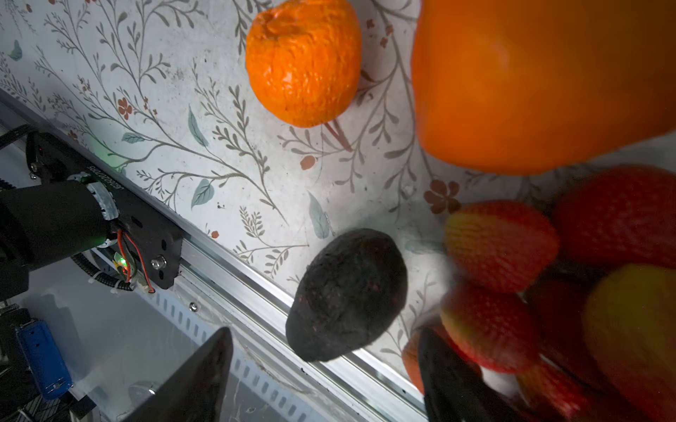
lateral and vertical fingertip move to the large orange at (541, 80):
45 millimeters right; 87 millimeters up.
